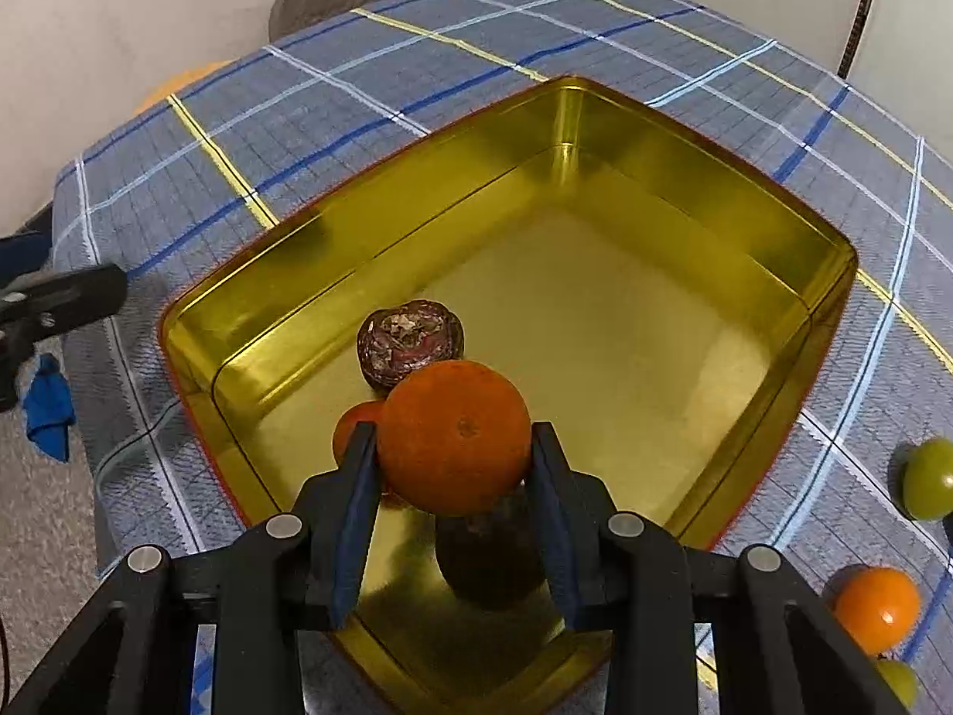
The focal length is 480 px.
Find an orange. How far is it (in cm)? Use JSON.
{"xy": [452, 425], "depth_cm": 10.2}
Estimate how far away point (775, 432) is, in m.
0.12
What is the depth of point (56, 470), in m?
0.79
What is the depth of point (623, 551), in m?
0.07
